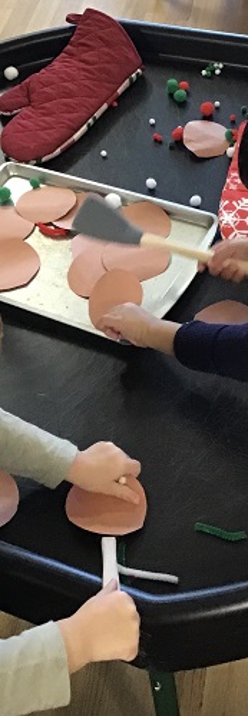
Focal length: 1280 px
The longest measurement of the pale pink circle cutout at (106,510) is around 0.09 metres.
